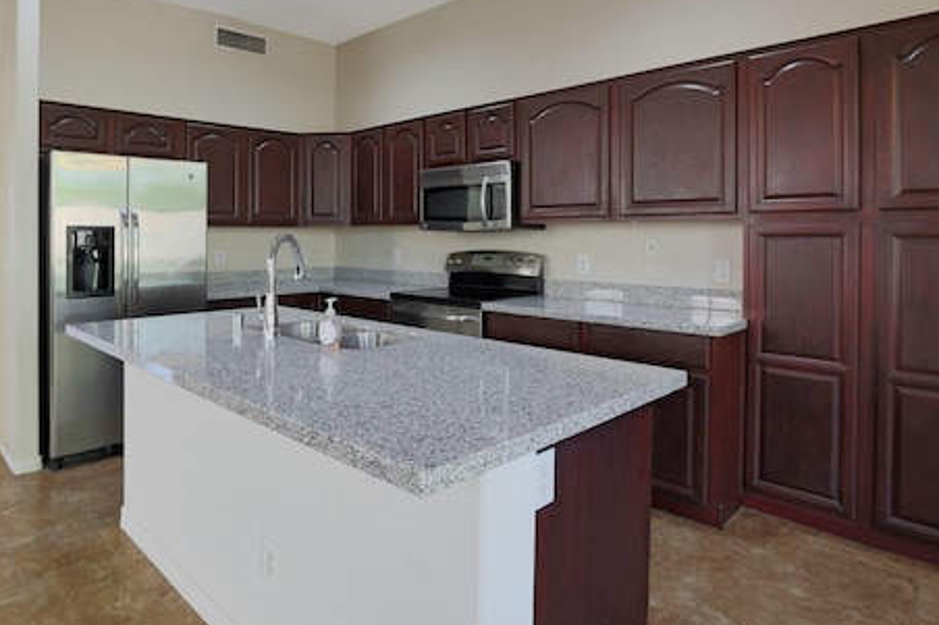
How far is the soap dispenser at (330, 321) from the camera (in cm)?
219.5
